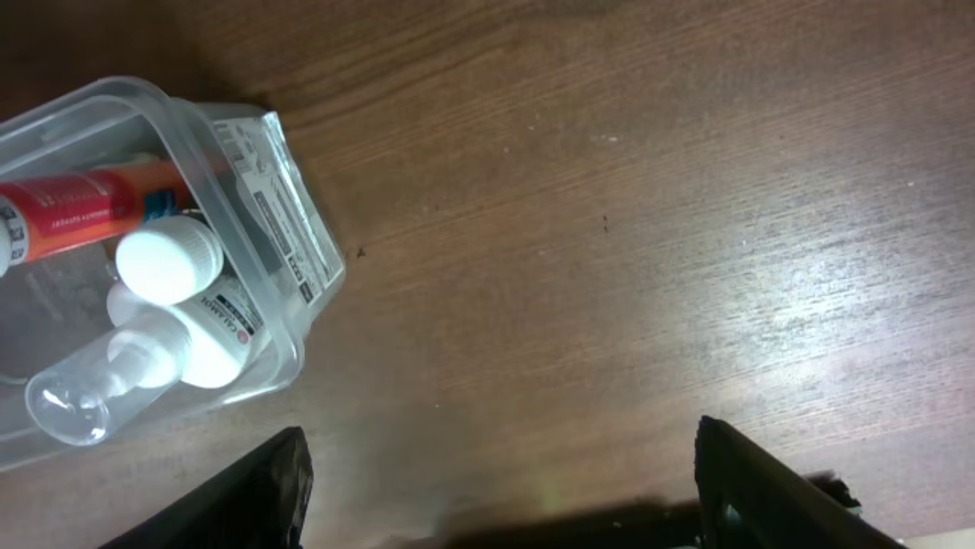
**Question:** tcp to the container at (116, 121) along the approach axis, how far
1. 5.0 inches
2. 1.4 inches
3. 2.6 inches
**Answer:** 1.

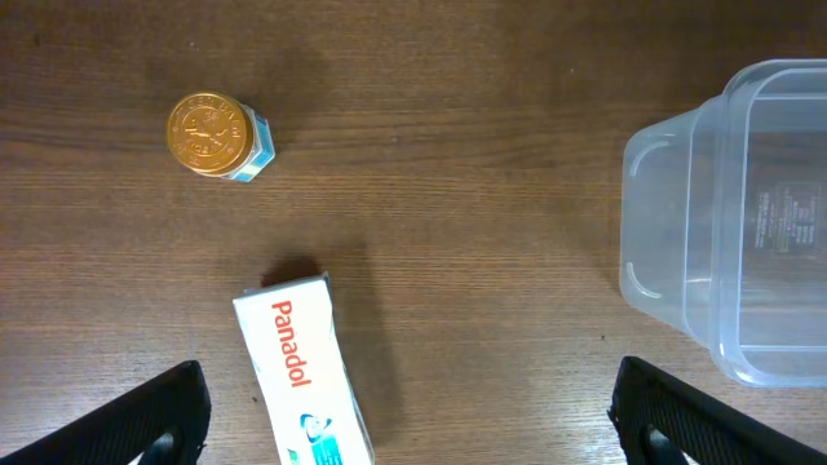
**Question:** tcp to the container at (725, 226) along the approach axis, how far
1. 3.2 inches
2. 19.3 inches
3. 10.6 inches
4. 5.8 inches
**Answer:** 1.

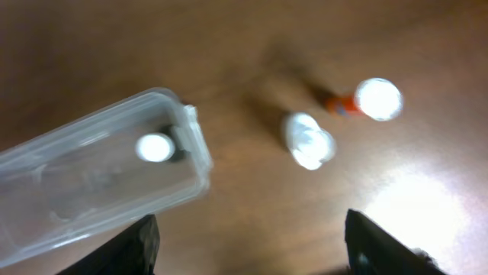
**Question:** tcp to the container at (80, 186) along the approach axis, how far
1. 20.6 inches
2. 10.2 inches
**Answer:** 2.

